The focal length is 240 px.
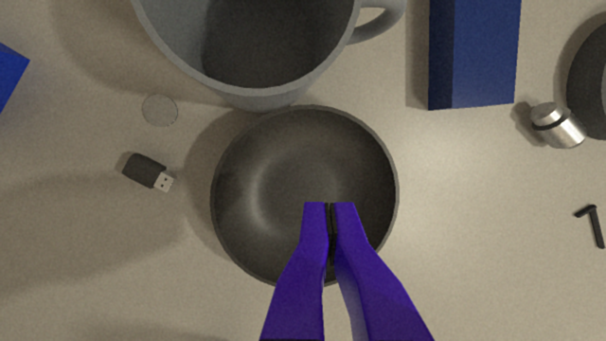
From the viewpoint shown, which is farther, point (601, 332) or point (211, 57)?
point (601, 332)

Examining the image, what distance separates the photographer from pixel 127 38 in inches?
6.50

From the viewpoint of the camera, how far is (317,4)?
146 millimetres

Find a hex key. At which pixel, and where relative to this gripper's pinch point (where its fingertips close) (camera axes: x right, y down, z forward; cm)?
[594,222], offset (28.6, 2.9, 12.5)

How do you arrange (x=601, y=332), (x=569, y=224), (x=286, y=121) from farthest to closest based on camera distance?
(x=601, y=332) > (x=569, y=224) > (x=286, y=121)

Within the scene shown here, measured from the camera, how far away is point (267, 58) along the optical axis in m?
0.176

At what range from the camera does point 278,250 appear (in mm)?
194

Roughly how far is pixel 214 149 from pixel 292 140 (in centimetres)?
6.1

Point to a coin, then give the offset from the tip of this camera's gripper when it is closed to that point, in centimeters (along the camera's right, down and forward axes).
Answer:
(160,110), offset (-11.6, -6.8, 5.4)

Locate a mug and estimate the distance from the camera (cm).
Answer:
(259,43), 17.3 cm

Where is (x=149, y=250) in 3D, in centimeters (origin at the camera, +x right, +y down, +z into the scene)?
(-12.3, 6.4, 19.1)

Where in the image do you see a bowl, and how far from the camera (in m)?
(295, 174), 0.193 m

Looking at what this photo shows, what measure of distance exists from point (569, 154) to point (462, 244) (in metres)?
0.135

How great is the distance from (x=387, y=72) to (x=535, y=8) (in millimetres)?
140

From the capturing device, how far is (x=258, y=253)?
0.185m

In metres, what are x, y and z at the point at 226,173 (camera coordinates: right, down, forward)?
(-0.053, 0.002, 0.167)

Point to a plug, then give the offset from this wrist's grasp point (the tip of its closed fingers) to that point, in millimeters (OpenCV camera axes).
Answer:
(149, 172), offset (-122, -23, 50)

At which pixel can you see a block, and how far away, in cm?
(472, 53), 17.2 cm

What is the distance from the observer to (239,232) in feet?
0.590

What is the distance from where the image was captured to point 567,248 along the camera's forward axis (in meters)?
0.249

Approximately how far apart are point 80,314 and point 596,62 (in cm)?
47.0

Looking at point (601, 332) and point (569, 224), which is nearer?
point (569, 224)

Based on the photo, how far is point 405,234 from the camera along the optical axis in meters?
0.220
